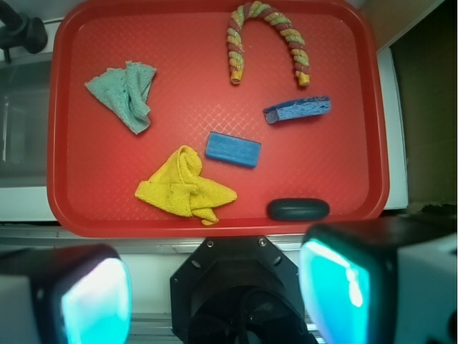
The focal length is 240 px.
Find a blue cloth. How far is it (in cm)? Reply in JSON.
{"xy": [126, 93], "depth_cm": 26.3}
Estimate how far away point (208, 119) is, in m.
0.29
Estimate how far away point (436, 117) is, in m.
0.25
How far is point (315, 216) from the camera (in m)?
0.27
